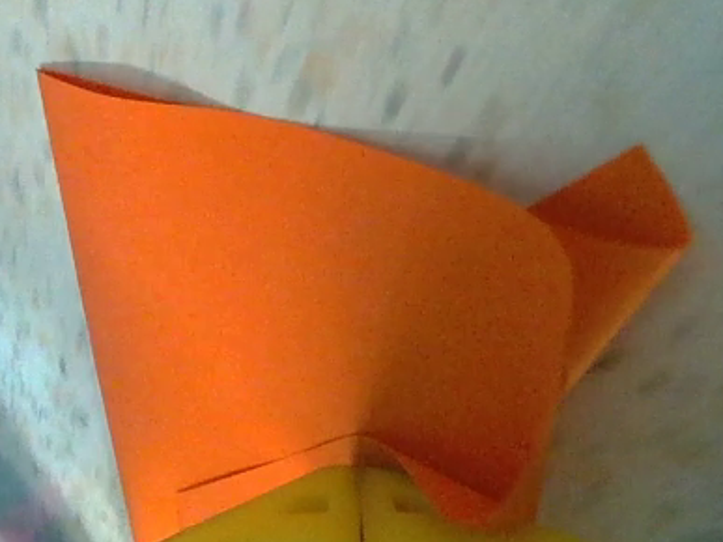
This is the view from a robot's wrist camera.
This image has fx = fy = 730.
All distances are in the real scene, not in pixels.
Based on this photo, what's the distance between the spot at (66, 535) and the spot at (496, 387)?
15 centimetres.
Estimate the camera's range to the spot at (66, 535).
19 centimetres.
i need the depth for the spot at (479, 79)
6 centimetres.
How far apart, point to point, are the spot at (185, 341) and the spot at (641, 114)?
7 centimetres.
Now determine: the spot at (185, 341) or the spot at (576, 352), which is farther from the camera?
The spot at (185, 341).
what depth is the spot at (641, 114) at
5 centimetres.
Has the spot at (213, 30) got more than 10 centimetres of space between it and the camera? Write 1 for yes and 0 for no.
0
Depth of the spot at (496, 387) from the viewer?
7 centimetres.
